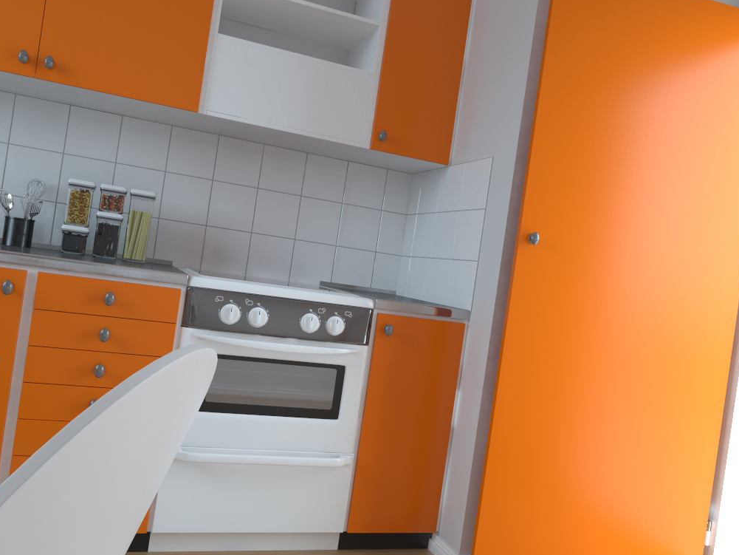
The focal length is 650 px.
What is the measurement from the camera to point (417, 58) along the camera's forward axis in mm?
2534

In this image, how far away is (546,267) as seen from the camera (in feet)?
6.94

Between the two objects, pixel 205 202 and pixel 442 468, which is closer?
pixel 442 468

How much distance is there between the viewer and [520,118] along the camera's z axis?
86.4 inches

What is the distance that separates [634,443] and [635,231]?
713mm

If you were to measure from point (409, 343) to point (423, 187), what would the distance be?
33.2 inches

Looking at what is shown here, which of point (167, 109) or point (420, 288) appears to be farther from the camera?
point (420, 288)

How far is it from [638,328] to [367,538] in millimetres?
1167

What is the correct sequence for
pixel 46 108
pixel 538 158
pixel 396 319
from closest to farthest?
pixel 538 158, pixel 396 319, pixel 46 108

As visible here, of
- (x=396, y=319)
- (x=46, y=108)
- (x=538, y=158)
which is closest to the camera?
(x=538, y=158)

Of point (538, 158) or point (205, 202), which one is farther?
point (205, 202)

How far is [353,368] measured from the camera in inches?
85.8

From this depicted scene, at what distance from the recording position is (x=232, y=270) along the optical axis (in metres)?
2.68

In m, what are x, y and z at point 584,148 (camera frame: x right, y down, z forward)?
(0.69, -0.42, 2.13)

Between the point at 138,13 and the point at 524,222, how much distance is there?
145cm

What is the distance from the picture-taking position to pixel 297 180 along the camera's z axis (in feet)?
9.05

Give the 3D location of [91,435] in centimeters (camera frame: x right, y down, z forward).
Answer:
(-17, 10, 40)

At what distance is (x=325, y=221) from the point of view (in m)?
2.81

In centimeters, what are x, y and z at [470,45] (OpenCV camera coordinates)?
(40, -92, 259)

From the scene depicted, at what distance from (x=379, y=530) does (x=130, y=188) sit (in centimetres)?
157

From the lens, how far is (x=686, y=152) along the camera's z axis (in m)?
2.24

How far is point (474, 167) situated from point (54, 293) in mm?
1485

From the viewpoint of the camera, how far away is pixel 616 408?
221 centimetres
